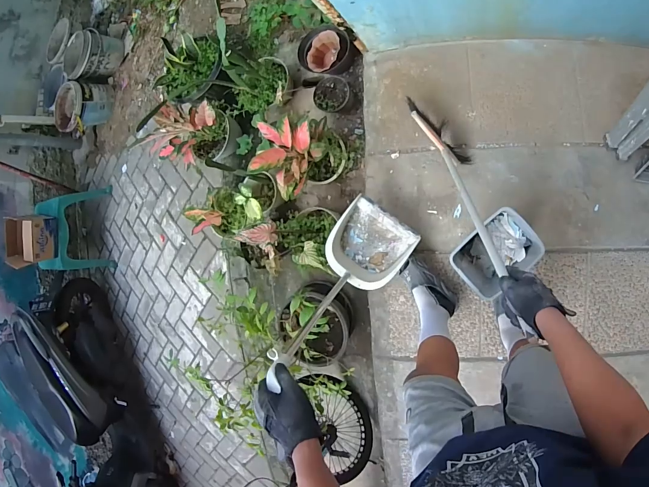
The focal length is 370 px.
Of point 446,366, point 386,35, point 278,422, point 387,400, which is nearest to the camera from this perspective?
point 278,422

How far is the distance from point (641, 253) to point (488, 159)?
0.67 meters

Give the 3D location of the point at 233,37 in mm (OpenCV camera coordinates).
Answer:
(-557, -1091, 1752)

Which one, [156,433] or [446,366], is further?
[156,433]

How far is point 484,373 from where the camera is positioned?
124.5 centimetres

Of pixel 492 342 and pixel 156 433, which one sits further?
pixel 156 433

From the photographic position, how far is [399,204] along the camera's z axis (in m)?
1.31

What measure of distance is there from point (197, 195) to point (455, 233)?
128.2 centimetres

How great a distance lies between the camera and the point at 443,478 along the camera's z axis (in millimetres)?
338

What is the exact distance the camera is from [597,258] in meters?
1.03

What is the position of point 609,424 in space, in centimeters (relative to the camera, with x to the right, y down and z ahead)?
(31.3, 21.1, 29.3)

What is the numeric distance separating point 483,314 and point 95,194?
255.2cm

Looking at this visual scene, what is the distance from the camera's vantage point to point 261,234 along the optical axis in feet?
3.94

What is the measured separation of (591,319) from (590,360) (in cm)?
93.2

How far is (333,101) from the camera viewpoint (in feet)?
4.55

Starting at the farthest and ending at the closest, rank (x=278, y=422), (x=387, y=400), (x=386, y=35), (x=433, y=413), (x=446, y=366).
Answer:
(x=387, y=400) > (x=386, y=35) > (x=446, y=366) > (x=433, y=413) > (x=278, y=422)

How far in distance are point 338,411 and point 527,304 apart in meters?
1.26

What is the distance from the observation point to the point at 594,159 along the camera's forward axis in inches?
39.45

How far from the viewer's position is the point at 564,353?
16.21 inches

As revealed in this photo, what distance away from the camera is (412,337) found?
134.4cm

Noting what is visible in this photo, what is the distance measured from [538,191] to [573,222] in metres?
0.17

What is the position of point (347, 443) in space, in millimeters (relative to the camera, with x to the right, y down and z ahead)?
(60, 902, 1517)

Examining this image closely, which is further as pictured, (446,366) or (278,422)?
(446,366)
